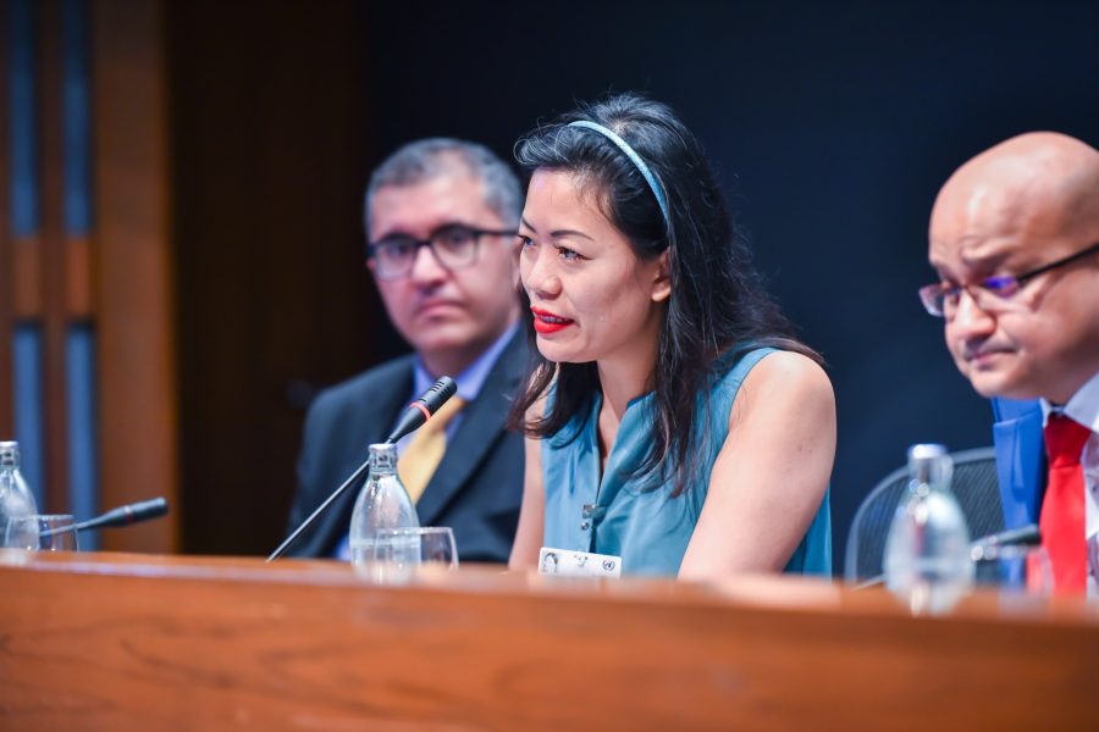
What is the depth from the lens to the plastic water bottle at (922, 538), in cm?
317.3
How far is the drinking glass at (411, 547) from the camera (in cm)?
361.4
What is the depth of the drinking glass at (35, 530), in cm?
373.8
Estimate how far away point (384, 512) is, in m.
3.682
